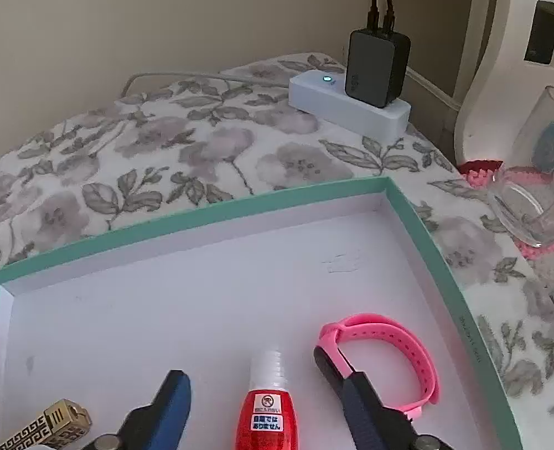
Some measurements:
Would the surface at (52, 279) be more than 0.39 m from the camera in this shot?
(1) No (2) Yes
(1) No
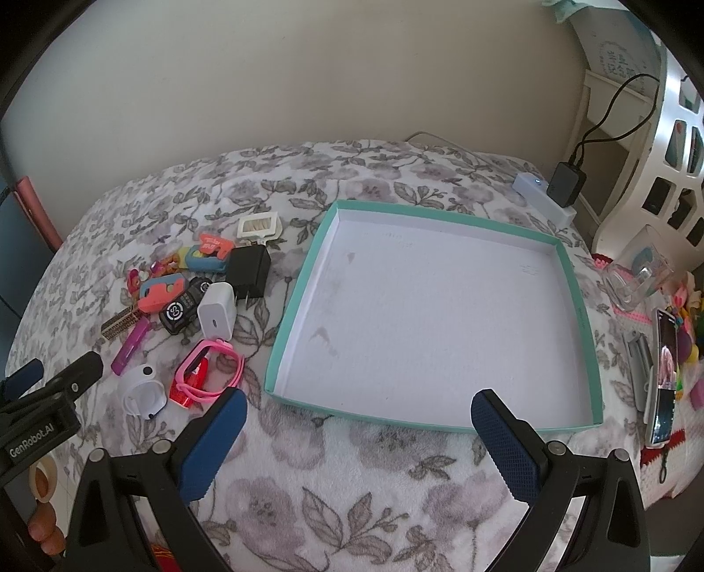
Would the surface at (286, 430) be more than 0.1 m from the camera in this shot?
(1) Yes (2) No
(1) Yes
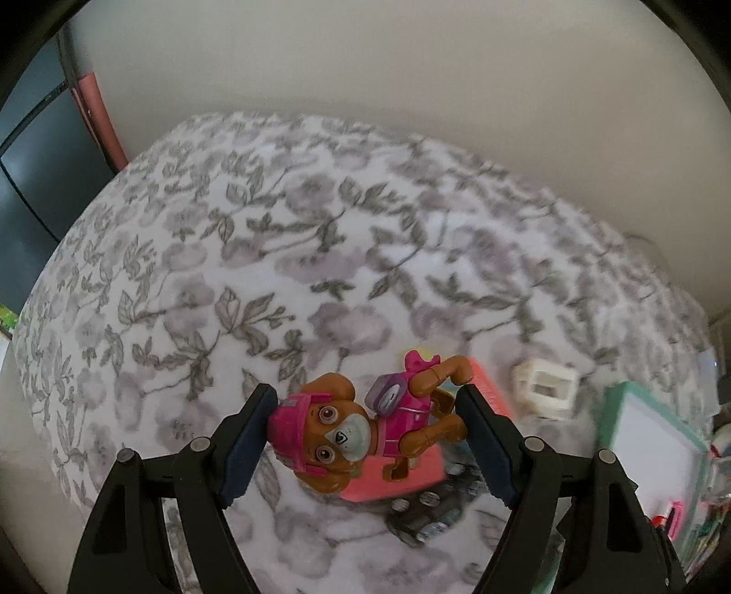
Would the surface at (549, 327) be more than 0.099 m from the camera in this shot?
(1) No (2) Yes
(2) Yes
